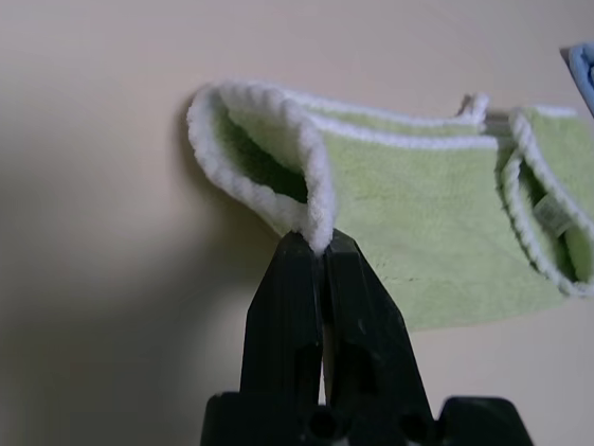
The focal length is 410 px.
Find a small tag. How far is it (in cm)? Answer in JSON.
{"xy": [550, 213], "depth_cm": 25.3}
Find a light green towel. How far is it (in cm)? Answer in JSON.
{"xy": [479, 218], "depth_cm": 21.0}
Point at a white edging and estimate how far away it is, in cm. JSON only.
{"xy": [589, 286], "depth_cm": 25.6}
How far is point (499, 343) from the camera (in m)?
0.229
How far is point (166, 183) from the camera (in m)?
0.148
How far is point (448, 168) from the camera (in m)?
0.207
